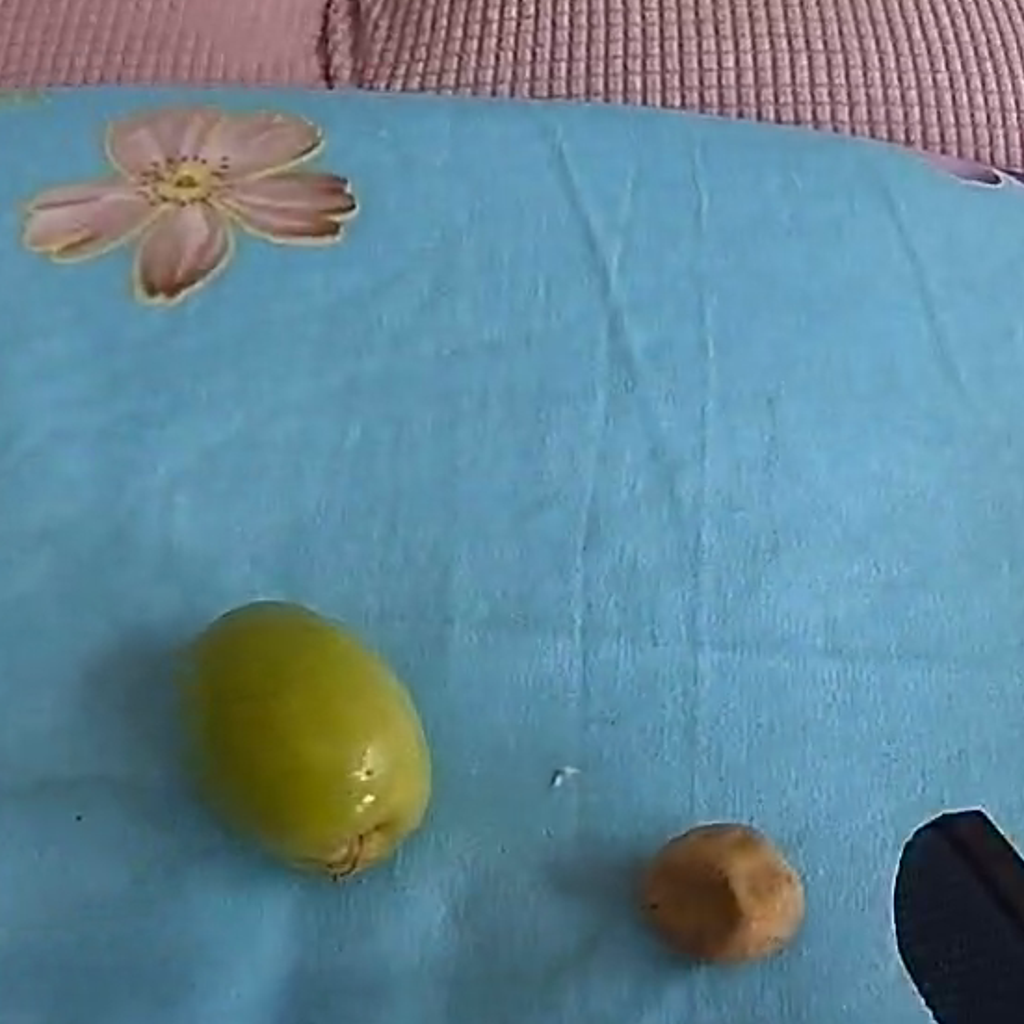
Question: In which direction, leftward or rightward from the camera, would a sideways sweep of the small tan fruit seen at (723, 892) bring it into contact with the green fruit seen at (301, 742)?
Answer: leftward

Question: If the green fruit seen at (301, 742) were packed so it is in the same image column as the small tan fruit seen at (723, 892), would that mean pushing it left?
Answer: no

